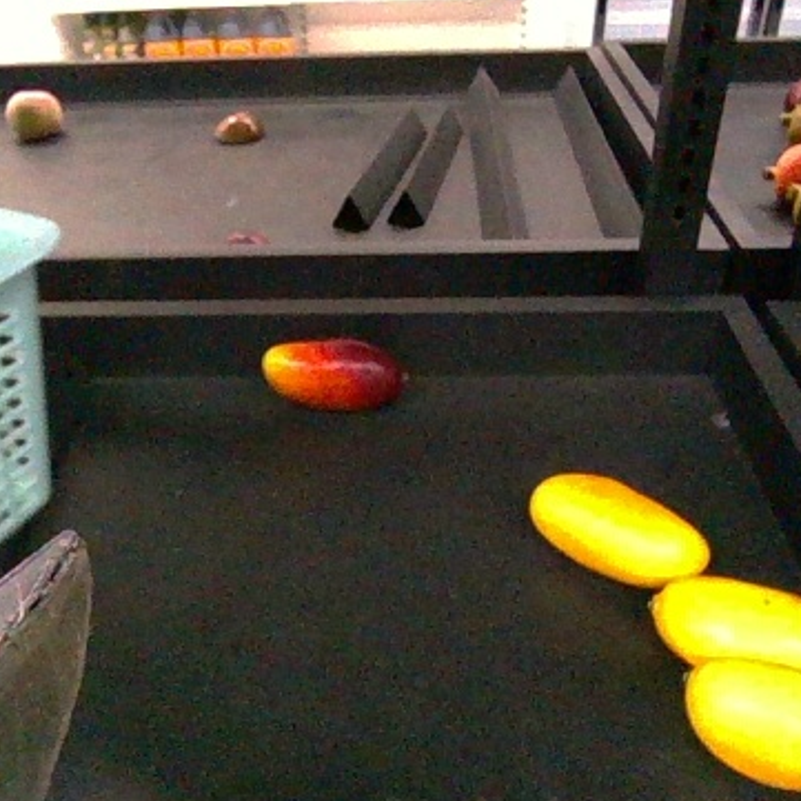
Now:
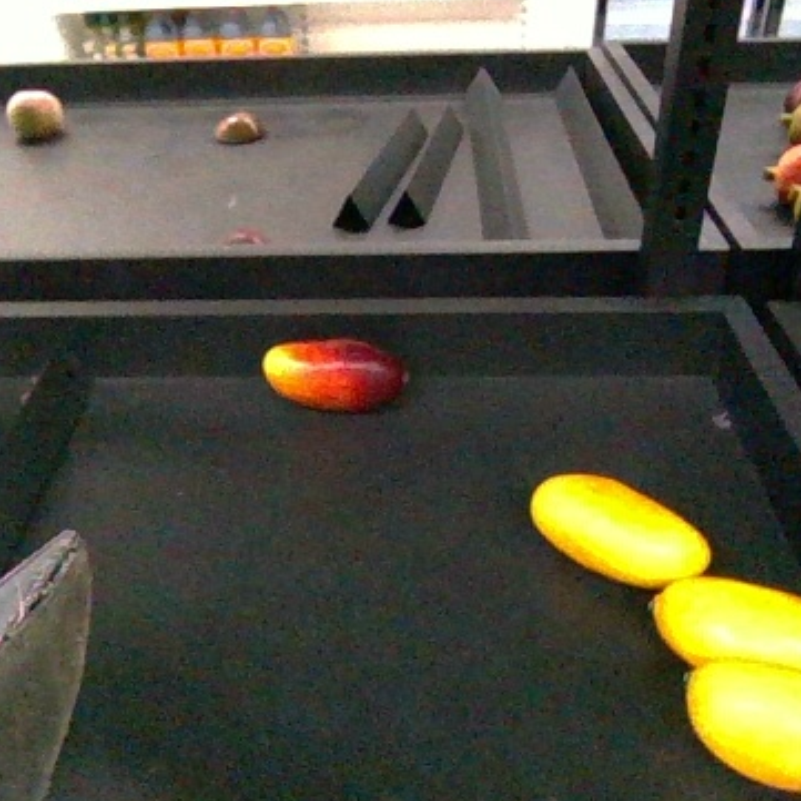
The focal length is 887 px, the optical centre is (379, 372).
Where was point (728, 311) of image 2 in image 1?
[727, 310]
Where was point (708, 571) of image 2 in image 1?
[707, 570]
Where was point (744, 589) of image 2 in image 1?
[743, 588]
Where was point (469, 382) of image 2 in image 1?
[468, 382]
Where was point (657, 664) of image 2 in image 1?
[655, 663]
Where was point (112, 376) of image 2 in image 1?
[111, 376]
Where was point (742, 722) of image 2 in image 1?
[740, 721]
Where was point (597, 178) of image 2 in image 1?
[597, 178]
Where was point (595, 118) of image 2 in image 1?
[594, 118]
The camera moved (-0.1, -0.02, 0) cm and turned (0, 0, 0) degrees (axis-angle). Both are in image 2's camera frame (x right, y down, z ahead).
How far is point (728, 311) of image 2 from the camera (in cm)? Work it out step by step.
Match in image 1: (727, 310)
Lens distortion: small
Corrected for the turn = (727, 310) rotated by (0, 0, 0) degrees = (727, 310)
Disparity in x = 727 - 728 = -1 px, too small to triangulate
Depth ≈ 79.8 cm
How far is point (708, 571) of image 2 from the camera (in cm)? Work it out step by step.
Match in image 1: (707, 570)
Lens distortion: small
Corrected for the turn = (707, 570) rotated by (0, 0, 0) degrees = (707, 570)
Disparity in x = 707 - 708 = -1 px, too small to triangulate
Depth ≈ 62.6 cm
